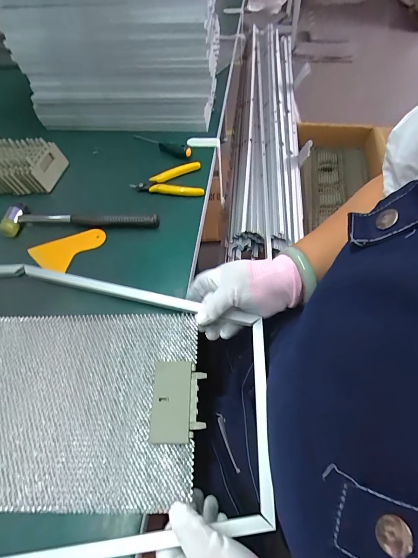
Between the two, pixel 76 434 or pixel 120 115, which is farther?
pixel 120 115

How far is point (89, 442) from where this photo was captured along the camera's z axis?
29.9 cm

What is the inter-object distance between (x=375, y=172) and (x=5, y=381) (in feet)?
3.379

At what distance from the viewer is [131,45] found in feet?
1.692

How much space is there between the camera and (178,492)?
269 millimetres

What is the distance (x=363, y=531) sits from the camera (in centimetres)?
11.9

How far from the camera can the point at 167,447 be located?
29.3cm

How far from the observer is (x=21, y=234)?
49.9cm

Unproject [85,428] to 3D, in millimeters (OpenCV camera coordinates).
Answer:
(-129, 158, 307)

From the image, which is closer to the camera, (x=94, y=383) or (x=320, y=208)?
(x=94, y=383)

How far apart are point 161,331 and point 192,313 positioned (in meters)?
0.044

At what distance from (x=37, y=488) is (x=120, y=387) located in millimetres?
116

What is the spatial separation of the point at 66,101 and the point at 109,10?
0.170 m

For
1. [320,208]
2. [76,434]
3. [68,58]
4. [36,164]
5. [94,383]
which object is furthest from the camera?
[320,208]

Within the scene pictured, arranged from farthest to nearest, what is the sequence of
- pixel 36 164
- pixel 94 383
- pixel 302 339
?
pixel 36 164 > pixel 94 383 > pixel 302 339

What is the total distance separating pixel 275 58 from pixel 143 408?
3.940 feet

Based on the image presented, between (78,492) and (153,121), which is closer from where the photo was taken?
(78,492)

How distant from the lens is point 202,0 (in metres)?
0.482

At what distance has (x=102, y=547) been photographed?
0.241 meters

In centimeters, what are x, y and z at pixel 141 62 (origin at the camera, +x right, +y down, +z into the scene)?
(-10.8, -34.9, 53.0)

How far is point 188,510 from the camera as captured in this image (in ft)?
0.801

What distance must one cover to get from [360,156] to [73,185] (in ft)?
2.745

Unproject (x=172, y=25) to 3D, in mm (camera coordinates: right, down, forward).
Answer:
(-53, -375, 491)
